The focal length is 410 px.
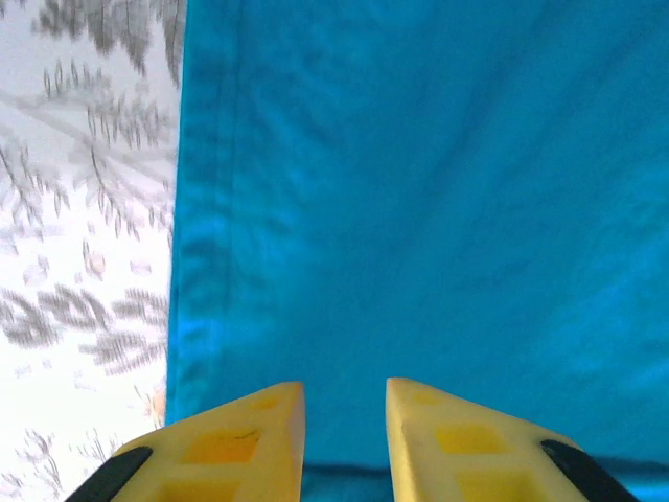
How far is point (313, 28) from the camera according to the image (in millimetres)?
166

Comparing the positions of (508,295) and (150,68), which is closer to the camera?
(150,68)

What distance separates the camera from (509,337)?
0.669 ft

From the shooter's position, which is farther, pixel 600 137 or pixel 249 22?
pixel 600 137

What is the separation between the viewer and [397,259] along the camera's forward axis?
187 mm

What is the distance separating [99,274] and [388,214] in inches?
4.89

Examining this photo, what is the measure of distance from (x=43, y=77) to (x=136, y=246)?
0.071 m

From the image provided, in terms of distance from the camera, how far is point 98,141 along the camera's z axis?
0.158 m

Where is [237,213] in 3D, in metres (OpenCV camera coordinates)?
(-0.042, -0.016, 0.171)

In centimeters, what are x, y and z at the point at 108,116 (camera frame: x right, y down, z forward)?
(-9.0, -5.3, 15.8)

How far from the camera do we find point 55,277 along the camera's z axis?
0.534 feet

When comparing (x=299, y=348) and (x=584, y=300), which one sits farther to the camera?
(x=584, y=300)

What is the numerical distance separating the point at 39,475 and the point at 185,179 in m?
0.142

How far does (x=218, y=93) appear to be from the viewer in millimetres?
162

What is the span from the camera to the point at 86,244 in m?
0.163

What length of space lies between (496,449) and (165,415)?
6.23 inches

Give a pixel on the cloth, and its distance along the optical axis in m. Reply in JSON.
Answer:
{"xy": [439, 200], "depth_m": 0.186}

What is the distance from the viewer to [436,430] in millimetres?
70
